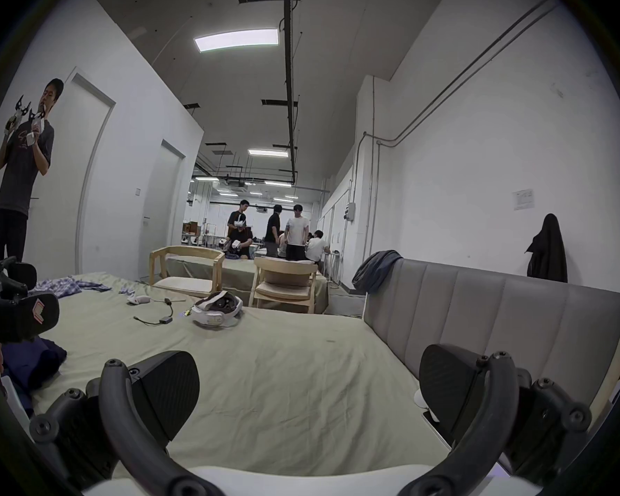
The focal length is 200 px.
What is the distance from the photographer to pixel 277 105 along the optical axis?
16.770 feet

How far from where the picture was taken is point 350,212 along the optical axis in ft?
13.53

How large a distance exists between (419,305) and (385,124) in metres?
4.48

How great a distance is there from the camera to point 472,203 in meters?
1.59

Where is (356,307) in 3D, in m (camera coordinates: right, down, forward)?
(0.700, 0.895, 2.866)

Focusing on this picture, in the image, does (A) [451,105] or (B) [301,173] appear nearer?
(A) [451,105]

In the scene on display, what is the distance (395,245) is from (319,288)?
2.07 meters

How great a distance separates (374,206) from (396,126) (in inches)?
73.58

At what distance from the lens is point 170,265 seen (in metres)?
1.96

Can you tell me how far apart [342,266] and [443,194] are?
9.306 ft

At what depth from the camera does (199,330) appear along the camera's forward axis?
0.64 metres

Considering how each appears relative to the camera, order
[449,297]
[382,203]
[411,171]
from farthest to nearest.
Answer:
[382,203] > [411,171] > [449,297]

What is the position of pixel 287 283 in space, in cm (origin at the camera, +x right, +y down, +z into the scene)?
(-21.0, 32.9, 179.2)

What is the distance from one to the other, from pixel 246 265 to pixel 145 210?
195.9 centimetres

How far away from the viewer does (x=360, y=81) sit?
3875 mm

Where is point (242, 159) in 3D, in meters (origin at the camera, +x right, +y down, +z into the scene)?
(-2.939, -3.882, 7.828)

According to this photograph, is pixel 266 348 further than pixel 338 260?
No

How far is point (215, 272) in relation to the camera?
1274mm

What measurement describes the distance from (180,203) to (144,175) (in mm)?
1201

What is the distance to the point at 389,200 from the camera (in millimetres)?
3700

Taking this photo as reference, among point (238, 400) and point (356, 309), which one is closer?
point (238, 400)

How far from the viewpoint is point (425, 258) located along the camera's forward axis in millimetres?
2432

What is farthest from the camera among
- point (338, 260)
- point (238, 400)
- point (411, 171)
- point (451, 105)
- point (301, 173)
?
point (301, 173)
